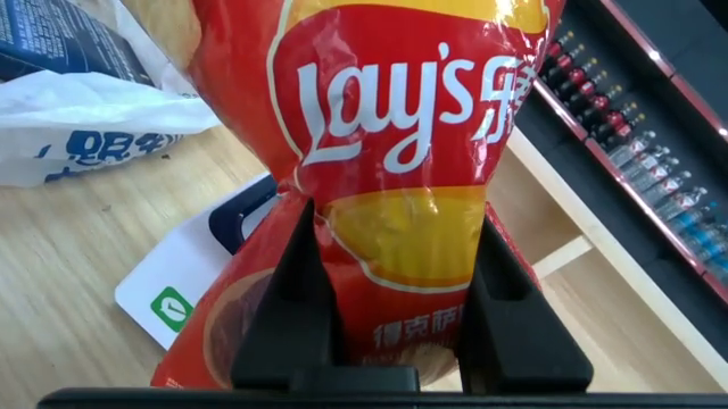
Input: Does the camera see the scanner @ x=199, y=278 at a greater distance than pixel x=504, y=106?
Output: Yes.
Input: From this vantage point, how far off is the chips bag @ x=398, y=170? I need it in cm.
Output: ~6.5 cm.
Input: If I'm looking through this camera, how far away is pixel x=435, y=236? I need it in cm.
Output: ~6.8 cm.
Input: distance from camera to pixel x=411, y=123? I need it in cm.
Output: ~6.4 cm.
